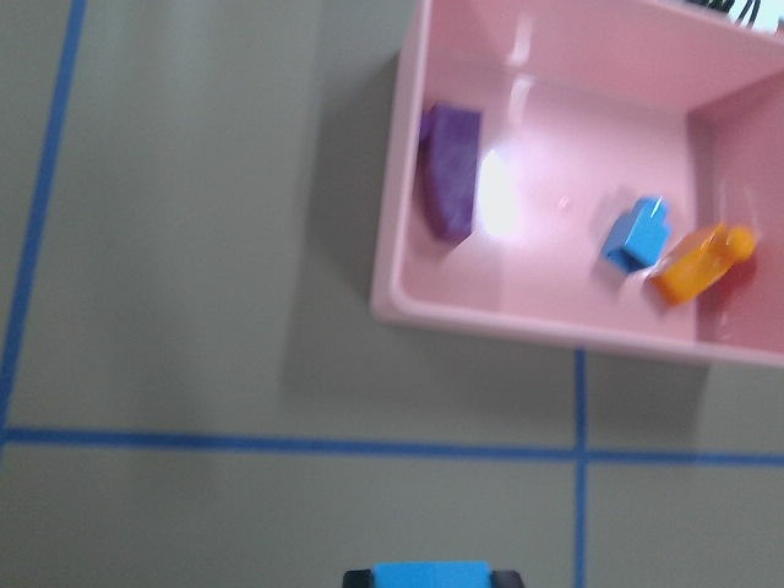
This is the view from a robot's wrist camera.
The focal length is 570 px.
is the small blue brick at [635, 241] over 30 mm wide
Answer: Yes
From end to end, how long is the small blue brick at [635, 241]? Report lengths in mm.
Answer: Approximately 63 mm
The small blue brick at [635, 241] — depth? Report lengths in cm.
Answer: Approximately 44.8 cm
